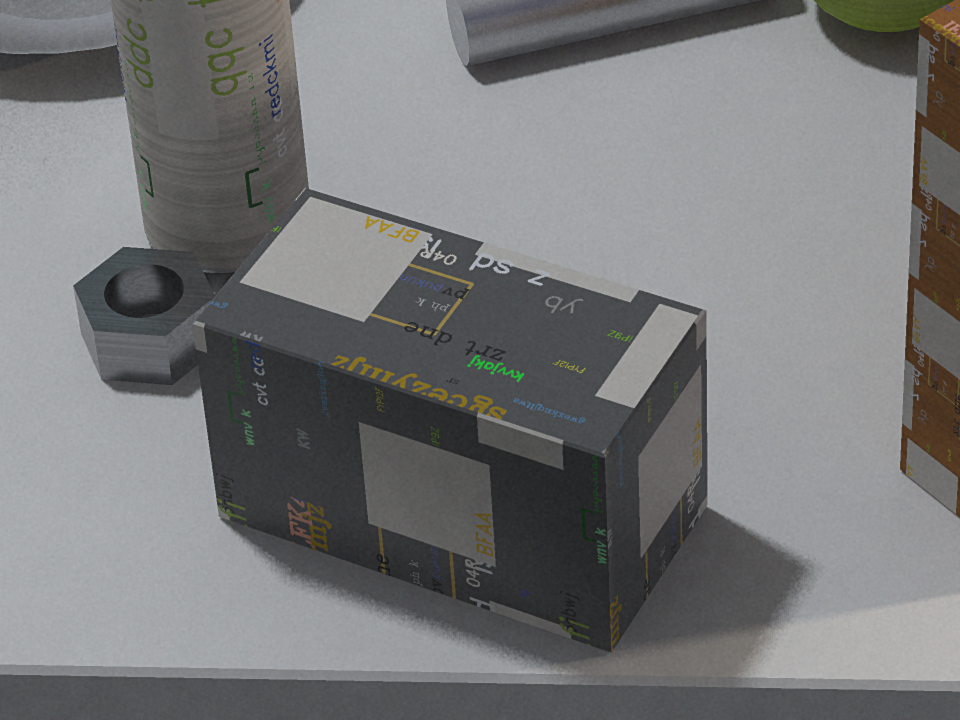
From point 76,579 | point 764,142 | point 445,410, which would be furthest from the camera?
point 764,142

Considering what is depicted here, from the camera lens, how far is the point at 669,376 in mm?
985

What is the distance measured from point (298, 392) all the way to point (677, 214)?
0.627 feet

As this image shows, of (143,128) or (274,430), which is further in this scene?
(143,128)

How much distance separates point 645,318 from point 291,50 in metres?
0.166

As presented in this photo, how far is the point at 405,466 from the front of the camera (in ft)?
3.276

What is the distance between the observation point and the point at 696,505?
1.039 metres

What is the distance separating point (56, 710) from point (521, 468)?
15.7 cm

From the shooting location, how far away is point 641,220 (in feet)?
3.750

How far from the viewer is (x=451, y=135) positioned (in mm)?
1178

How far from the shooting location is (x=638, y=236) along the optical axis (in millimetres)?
1137

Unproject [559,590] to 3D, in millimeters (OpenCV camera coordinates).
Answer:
(22, 64, 1001)

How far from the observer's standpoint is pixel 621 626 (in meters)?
1.009

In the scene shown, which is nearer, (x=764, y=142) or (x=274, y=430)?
(x=274, y=430)

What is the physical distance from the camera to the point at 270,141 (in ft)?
3.614

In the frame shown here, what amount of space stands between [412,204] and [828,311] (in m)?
0.140

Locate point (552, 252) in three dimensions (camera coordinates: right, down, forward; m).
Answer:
(0.023, -0.034, 1.134)
